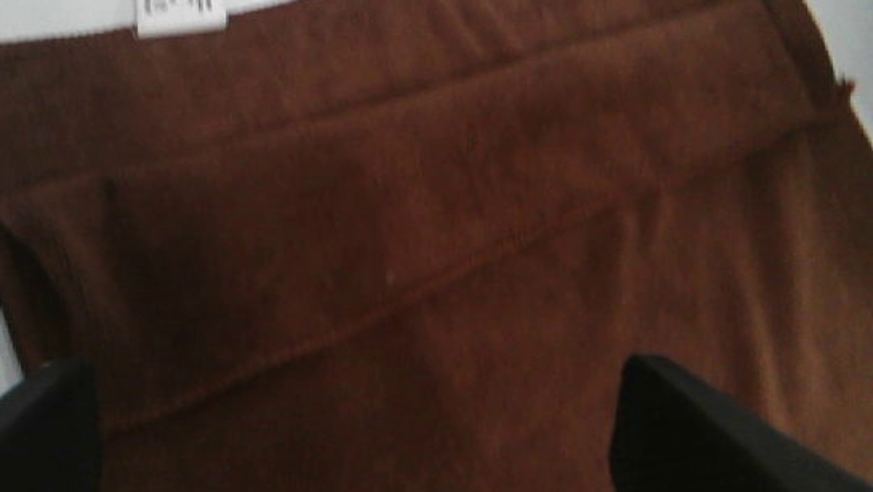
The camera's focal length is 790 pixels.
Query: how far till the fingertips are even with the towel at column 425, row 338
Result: Looks like 10.0 cm.
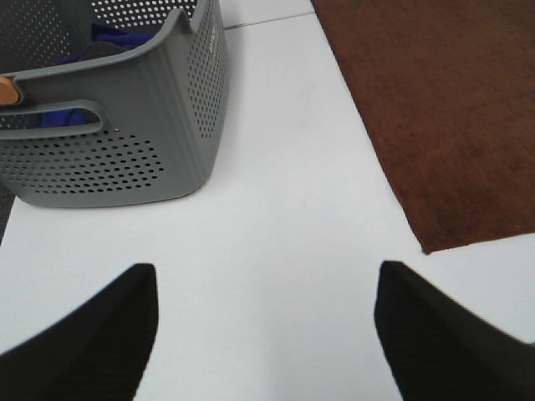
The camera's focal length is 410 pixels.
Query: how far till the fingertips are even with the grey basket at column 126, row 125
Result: Looks like 26.8 cm.
